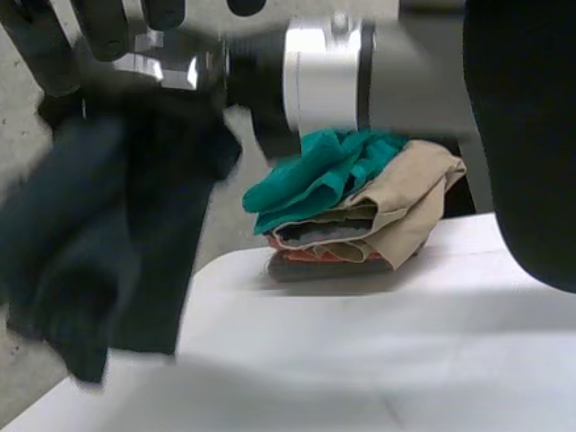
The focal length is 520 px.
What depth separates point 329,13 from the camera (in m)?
1.638

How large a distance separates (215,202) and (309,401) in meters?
0.632

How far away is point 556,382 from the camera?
1.331 feet

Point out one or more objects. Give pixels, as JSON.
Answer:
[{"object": "dark cloth", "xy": [100, 238]}]

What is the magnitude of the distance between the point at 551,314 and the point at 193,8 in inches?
36.52

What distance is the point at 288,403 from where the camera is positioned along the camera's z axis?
1.618ft

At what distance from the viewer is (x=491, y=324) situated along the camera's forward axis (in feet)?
1.646

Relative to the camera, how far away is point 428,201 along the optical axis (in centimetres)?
63.9

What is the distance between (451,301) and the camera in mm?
566

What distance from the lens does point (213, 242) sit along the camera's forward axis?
1.040 meters

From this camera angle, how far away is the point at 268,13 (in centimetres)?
133.7

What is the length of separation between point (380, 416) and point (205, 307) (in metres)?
0.410

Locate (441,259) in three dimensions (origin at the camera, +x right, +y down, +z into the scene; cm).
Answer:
(19.4, 5.5, 66.8)

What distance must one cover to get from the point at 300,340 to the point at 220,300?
0.779 feet

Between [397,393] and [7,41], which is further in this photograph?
[7,41]

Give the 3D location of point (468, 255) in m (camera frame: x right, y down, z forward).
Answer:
(0.224, 0.049, 0.655)

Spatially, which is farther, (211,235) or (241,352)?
(211,235)

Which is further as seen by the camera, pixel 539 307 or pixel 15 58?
pixel 15 58
